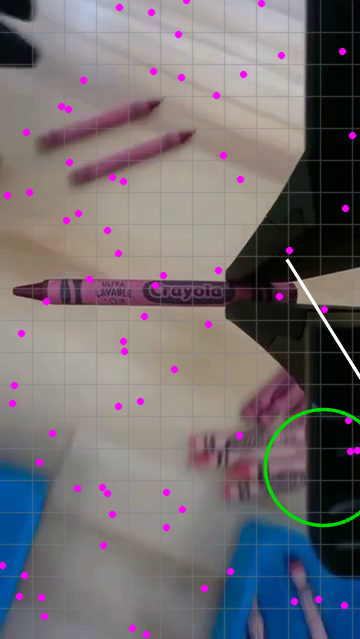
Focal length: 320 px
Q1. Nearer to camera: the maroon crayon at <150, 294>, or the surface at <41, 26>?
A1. maroon crayon at <150, 294>

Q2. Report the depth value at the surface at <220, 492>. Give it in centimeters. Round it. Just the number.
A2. 19

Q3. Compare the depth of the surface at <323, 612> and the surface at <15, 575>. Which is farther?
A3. surface at <323, 612>

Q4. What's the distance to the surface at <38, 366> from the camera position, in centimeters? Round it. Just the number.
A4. 19

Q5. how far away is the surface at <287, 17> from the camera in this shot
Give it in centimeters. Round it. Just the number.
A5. 25

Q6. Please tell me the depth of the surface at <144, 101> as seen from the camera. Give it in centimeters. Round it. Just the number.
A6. 23

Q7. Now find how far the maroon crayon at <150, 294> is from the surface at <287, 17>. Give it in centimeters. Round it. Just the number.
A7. 29

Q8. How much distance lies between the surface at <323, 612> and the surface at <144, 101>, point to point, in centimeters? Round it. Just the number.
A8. 34

